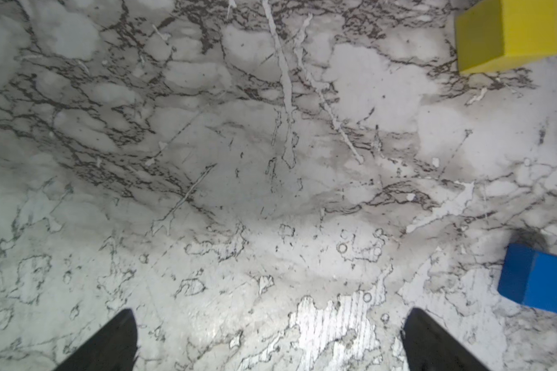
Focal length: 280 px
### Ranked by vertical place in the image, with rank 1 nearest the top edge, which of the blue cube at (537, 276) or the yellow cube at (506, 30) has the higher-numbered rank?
The blue cube.

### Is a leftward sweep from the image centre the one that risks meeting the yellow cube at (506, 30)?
No.

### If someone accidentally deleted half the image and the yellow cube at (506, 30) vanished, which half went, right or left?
Right.

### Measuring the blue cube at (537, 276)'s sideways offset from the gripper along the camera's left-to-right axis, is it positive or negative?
Positive.

